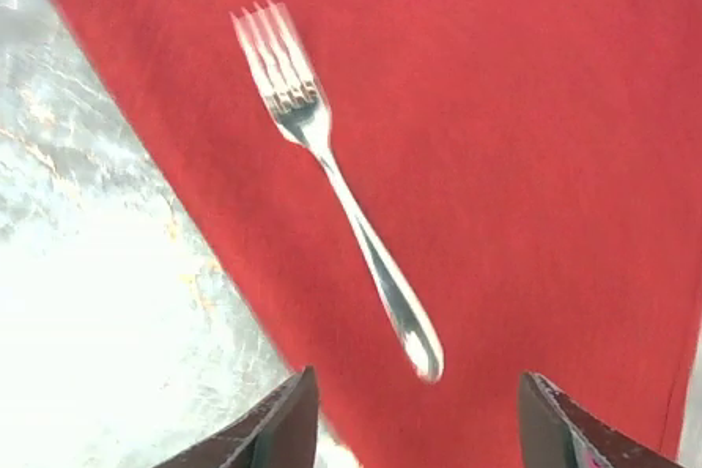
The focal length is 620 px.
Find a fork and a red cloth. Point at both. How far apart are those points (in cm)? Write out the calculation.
Fork: pixel (293, 95), depth ≈ 30.4 cm
Red cloth: pixel (531, 79), depth ≈ 33.1 cm
Difference across the image ≈ 12.4 cm
Depth difference = 33.1 - 30.4 = 2.7 cm
Straight-line distance = sqrt(difference across the image^2 + depth difference^2) = sqrt(12.4^2 + 2.7^2) = 12.7 cm
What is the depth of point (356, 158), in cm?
30.9
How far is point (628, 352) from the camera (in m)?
0.336
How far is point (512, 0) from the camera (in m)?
0.330
